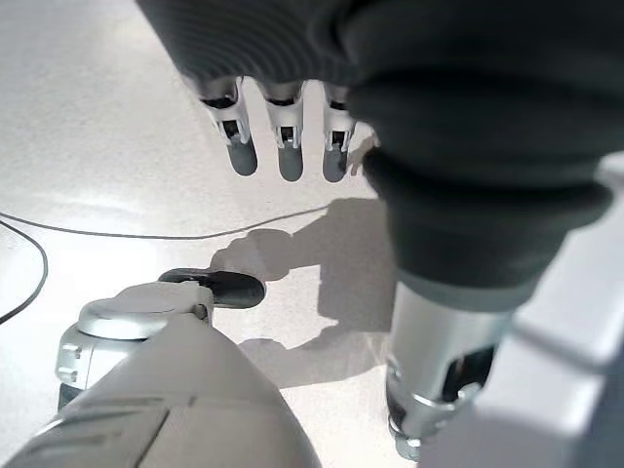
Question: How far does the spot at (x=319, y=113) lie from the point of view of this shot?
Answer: Roughly 66 centimetres from the viewpoint.

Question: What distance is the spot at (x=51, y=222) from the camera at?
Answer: It's roughly 53 centimetres from the lens.

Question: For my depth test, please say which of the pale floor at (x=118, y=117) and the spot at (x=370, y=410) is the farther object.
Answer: I'd go with the spot at (x=370, y=410).

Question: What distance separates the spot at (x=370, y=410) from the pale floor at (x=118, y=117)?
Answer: It's about 81 centimetres.

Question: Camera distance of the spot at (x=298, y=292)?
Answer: Estimated at 65 centimetres.

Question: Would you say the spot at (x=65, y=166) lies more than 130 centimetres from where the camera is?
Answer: No.

